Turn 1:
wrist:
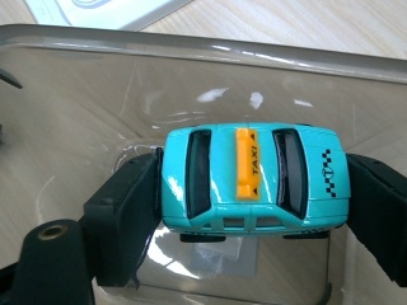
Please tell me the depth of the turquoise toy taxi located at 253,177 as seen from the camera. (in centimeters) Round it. 8
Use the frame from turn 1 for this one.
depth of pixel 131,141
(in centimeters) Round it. 24
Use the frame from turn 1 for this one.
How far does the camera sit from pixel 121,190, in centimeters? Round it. 7
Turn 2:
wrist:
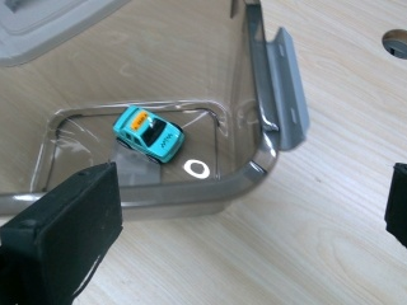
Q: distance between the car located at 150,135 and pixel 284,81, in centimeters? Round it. 14
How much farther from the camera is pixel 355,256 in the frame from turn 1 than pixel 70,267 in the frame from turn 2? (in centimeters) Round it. 14
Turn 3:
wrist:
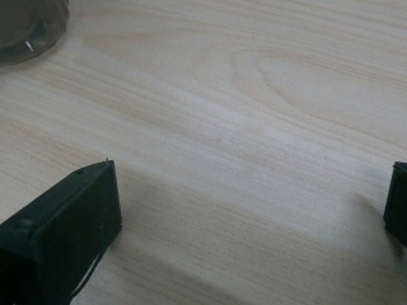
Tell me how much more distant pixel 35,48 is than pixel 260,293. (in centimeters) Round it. 6
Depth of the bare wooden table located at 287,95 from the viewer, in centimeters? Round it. 12
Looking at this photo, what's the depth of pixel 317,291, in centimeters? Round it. 8
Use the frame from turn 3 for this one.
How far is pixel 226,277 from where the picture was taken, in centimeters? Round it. 9
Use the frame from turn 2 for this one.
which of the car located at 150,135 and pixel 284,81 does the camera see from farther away car located at 150,135
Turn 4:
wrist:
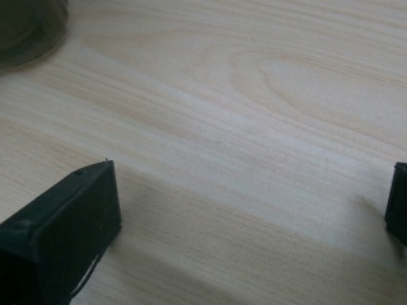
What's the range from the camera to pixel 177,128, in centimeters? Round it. 11
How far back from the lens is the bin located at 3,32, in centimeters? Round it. 14
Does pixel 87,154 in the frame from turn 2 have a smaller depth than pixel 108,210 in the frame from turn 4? No.
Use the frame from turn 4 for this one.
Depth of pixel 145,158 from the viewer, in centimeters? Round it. 11
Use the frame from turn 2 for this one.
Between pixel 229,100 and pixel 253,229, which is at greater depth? pixel 229,100
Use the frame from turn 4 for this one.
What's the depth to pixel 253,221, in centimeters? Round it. 9
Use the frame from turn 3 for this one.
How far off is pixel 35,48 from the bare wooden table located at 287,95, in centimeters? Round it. 12
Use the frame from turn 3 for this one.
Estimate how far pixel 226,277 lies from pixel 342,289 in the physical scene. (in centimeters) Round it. 4
